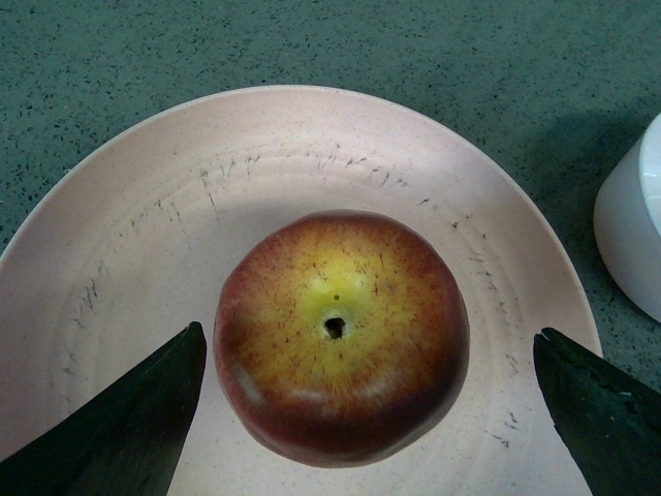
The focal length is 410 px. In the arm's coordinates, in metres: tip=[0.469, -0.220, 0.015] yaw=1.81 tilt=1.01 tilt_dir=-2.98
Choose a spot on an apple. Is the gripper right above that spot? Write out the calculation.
Apple: pixel (341, 333)
Spot straight below the gripper: (365, 340)
Error right in the picture ≈ -0.007 m
Error up in the picture ≈ 0.002 m
Picture right, in the arm's axes = (cos(yaw), sin(yaw)) = (cos(1.81), sin(1.81)) = (-0.237, 0.972)
Picture up, in the arm's axes = (-sin(yaw), cos(yaw)) = (-0.972, -0.237)
Move = error right × picture right + error up × picture up = -0.007 × (-0.237, 0.972) + 0.002 × (-0.972, -0.237) = (0.000, -0.007) m
Target = tip + move = (0.469, -0.220) + (0.000, -0.007) = (0.469, -0.227) m
Distance to move = √(0.000² + (-0.007)²) = 0.007 m
Lined up (within 0.02 m)? 0.007 < 0.02, so yes
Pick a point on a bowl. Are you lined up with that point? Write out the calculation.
Bowl: pixel (634, 207)
Spot straight below the gripper: (365, 340)
Error right in the picture ≈ 0.120 m
Error up in the picture ≈ 0.069 m
Picture right, in the arm's axes = (cos(yaw), sin(yaw)) = (cos(1.81), sin(1.81)) = (-0.237, 0.972)
Picture up, in the arm's axes = (-sin(yaw), cos(yaw)) = (-0.972, -0.237)
Move = error right × picture right + error up × picture up = 0.120 × (-0.237, 0.972) + 0.069 × (-0.972, -0.237) = (-0.096, 0.100) m
Target = tip + move = (0.469, -0.220) + (-0.096, 0.100) = (0.373, -0.120) m
Distance to move = √((-0.096)² + 0.100²) = 0.139 m
Lined up (within 0.02 m)? 0.139 ≥ 0.02, so no
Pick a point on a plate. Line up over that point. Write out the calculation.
Plate: pixel (125, 255)
Spot straight below the gripper: (365, 340)
Error right in the picture ≈ -0.087 m
Error up in the picture ≈ 0.049 m
Picture right, in the arm's axes = (cos(yaw), sin(yaw)) = (cos(1.81), sin(1.81)) = (-0.237, 0.972)
Picture up, in the arm's axes = (-sin(yaw), cos(yaw)) = (-0.972, -0.237)
Move = error right × picture right + error up × picture up = -0.087 × (-0.237, 0.972) + 0.049 × (-0.972, -0.237) = (-0.027, -0.096) m
Target = tip + move = (0.469, -0.220) + (-0.027, -0.096) = (0.442, -0.316) m
Distance to move = √((-0.027)² + (-0.096)²) = 0.100 m
Already lined up (within 0.02 m)? 0.100 ≥ 0.02, so no
